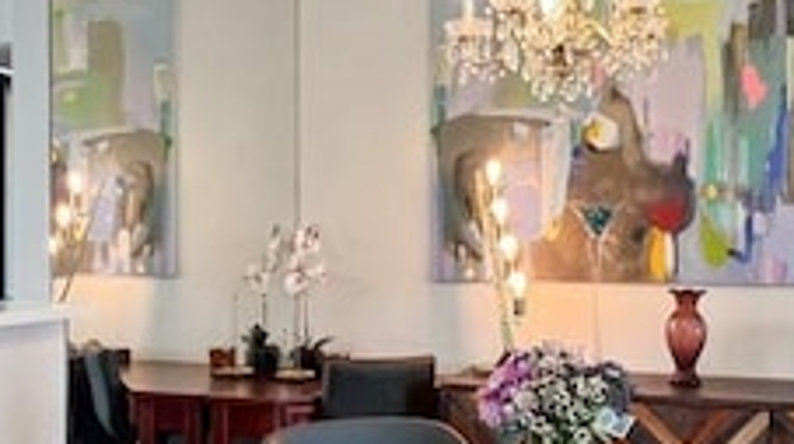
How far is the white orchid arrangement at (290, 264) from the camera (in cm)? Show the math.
Edges: (243, 276), (326, 275)
Physical span: about 35.2 cm
Span in the image = sqrt((326 - 243)^2 + (276 - 275)^2) = 83 px
Focal length: about 1000 px
Depth = focal length * physical span / span in the image = 1000 * 35.2 / 83 = 424.1 cm
